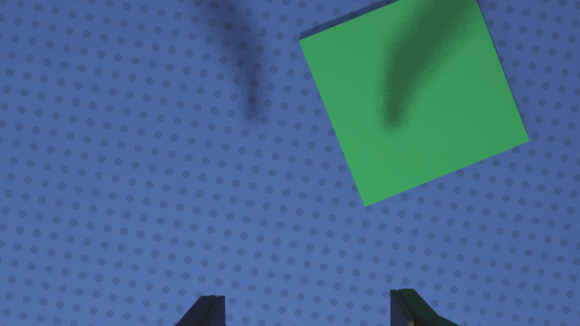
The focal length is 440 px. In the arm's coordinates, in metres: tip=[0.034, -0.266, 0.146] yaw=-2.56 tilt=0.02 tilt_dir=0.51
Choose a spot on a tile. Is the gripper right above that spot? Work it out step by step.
Tile: pixel (414, 90)
Going straight down, the gripper lands at: (309, 244)
Offset right in the image ≈ 0.064 m
Offset up in the image ≈ 0.092 m
Image right, in the arm's axes = (cos(yaw), sin(yaw)) = (cos(-2.56), sin(-2.56)) = (-0.836, -0.549)
Image up, in the arm's axes = (-sin(yaw), cos(yaw)) = (0.549, -0.836)
Move = offset right × image right + offset up × image up = 0.064 × (-0.836, -0.549) + 0.092 × (0.549, -0.836) = (-0.003, -0.112) m
New position = tip + move = (0.034, -0.266) + (-0.003, -0.112) = (0.031, -0.378) m
Length of the move = √((-0.003)² + (-0.112)²) = 0.112 m
Lined up (within 0.02 m)? 0.112 ≥ 0.02, so no
